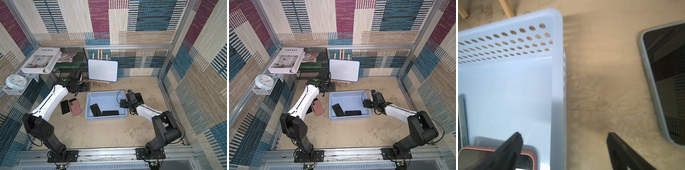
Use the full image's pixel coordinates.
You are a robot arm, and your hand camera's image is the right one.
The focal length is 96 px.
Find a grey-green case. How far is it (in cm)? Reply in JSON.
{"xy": [677, 82], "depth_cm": 12.7}
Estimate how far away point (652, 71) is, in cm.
13.6
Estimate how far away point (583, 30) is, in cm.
18.6
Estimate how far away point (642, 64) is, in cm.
14.9
